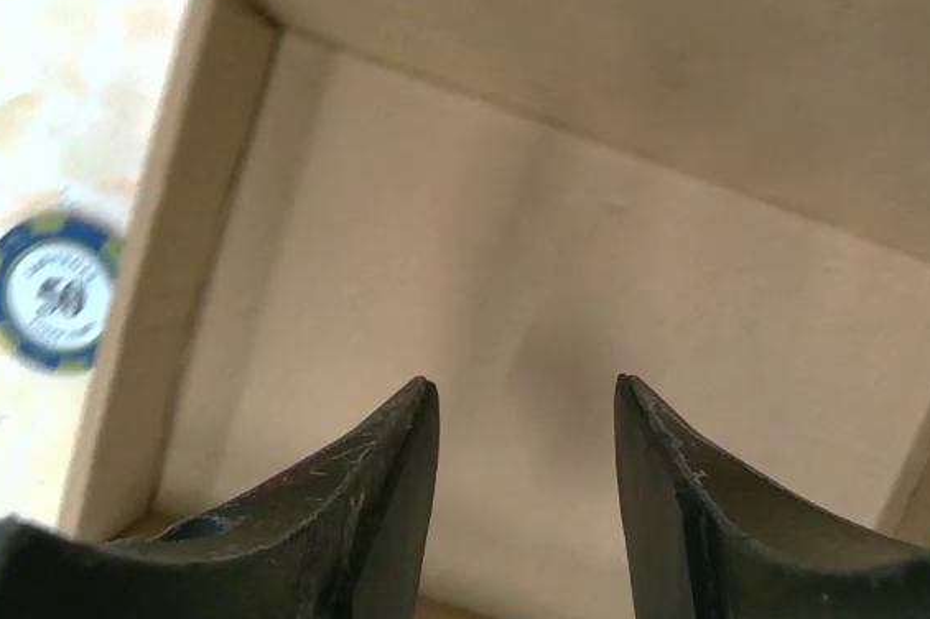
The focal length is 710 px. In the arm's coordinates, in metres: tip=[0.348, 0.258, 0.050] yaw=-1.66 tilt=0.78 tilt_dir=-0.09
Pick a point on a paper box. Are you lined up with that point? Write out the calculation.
Paper box: pixel (636, 274)
Going straight down, the gripper lands at: (528, 363)
Offset right in the picture ≈ 0.026 m
Offset up in the picture ≈ 0.023 m
Picture right, in the arm's axes = (cos(yaw), sin(yaw)) = (cos(-1.66), sin(-1.66)) = (-0.089, -0.996)
Picture up, in the arm's axes = (-sin(yaw), cos(yaw)) = (0.996, -0.089)
Move = offset right × picture right + offset up × picture up = 0.026 × (-0.089, -0.996) + 0.023 × (0.996, -0.089) = (0.021, -0.028) m
Goal = tip + move = (0.348, 0.258) + (0.021, -0.028) = (0.369, 0.230) m
Length of the move = √(0.021² + (-0.028)²) = 0.035 m
Lined up (within 0.02 m)? 0.035 ≥ 0.02, so no
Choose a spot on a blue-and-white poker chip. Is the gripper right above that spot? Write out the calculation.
Blue-and-white poker chip: pixel (50, 290)
Going straight down, the gripper lands at: (528, 363)
Offset right in the picture ≈ -0.121 m
Offset up in the picture ≈ 0.018 m
Picture right, in the arm's axes = (cos(yaw), sin(yaw)) = (cos(-1.66), sin(-1.66)) = (-0.089, -0.996)
Picture up, in the arm's axes = (-sin(yaw), cos(yaw)) = (0.996, -0.089)
Move = offset right × picture right + offset up × picture up = -0.121 × (-0.089, -0.996) + 0.018 × (0.996, -0.089) = (0.029, 0.119) m
Goal = tip + move = (0.348, 0.258) + (0.029, 0.119) = (0.377, 0.377) m
Length of the move = √(0.029² + 0.119²) = 0.122 m
Lined up (within 0.02 m)? 0.122 ≥ 0.02, so no
